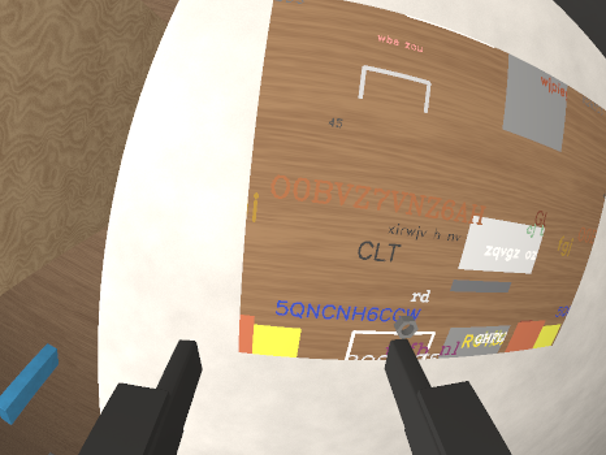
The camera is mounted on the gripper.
**Distance of the surface at (436, 35) from the lens? (Unit: mm) Leave out the unit.**
135

**Depth reading at the surface at (437, 209)? (Unit: mm) Leave out the unit.**
163

**In this picture, how far from the camera is the surface at (408, 260)? (Unit: mm) Leave out the unit.**
171

**Next, the distance between the surface at (524, 43) and the nut located at (408, 329). (Unit: mm) Leave out the unit.**
200

